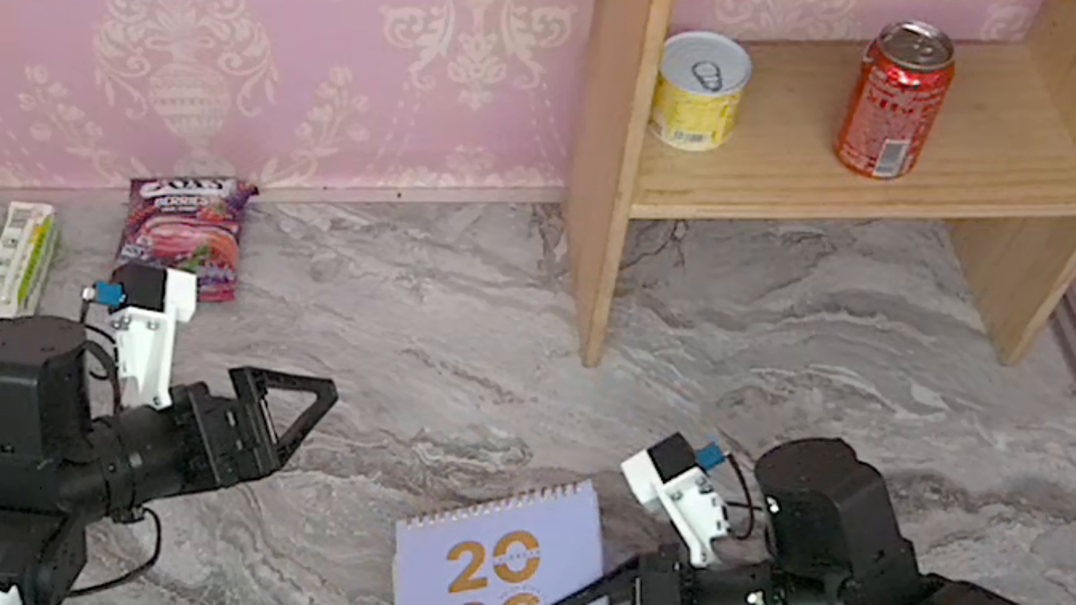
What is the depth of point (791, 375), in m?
1.093
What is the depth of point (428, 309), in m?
1.138
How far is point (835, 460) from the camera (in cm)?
66.2
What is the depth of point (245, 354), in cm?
111.4
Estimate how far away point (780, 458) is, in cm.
68.3
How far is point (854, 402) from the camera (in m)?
1.073
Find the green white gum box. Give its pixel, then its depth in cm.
(10, 284), 110.4 cm
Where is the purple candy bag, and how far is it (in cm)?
(207, 244), 114.7 cm
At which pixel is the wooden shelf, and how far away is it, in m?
(790, 167), 0.956 m
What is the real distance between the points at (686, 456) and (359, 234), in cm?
51.3
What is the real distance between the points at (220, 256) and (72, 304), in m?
0.151
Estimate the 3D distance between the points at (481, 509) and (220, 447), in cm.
21.9
